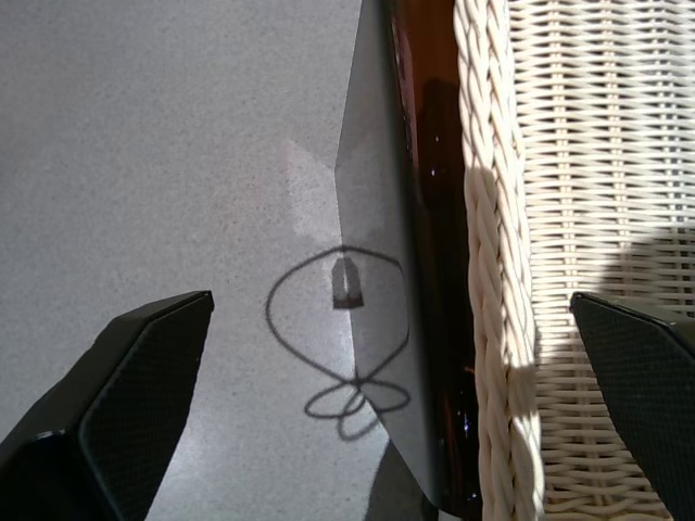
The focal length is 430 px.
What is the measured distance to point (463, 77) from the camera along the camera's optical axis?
134mm

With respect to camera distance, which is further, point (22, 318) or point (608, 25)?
point (22, 318)

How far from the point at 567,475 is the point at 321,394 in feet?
1.328

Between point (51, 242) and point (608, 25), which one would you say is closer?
point (608, 25)

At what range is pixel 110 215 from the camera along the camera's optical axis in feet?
1.950

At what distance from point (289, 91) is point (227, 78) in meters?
0.090

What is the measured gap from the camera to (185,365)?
3.77 inches

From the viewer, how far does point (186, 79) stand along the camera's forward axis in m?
0.594

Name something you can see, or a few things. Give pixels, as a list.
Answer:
- dark glossy panel (417, 216)

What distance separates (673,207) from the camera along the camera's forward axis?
18.3 centimetres

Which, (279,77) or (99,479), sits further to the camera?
(279,77)

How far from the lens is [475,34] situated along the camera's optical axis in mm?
131

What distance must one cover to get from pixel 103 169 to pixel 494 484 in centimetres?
64.8

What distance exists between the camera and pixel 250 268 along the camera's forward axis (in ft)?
1.868

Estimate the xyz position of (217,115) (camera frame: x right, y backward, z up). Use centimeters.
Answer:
(-17.6, -58.6, 20.6)

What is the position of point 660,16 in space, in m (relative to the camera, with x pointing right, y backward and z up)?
(0.142, -0.190, 0.112)

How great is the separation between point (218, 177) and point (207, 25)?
0.220 metres

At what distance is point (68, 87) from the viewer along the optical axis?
61.7 cm
